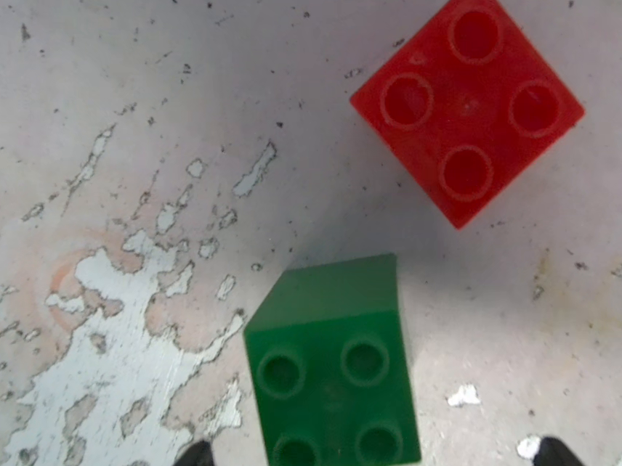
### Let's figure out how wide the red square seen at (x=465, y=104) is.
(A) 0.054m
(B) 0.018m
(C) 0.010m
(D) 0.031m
(D) 0.031m

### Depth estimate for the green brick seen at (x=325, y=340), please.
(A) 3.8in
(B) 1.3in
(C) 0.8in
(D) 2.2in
(A) 3.8in

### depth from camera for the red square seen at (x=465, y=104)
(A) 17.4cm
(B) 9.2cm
(B) 9.2cm

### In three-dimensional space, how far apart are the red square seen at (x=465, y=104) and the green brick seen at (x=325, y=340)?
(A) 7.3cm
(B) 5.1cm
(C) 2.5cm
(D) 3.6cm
(B) 5.1cm

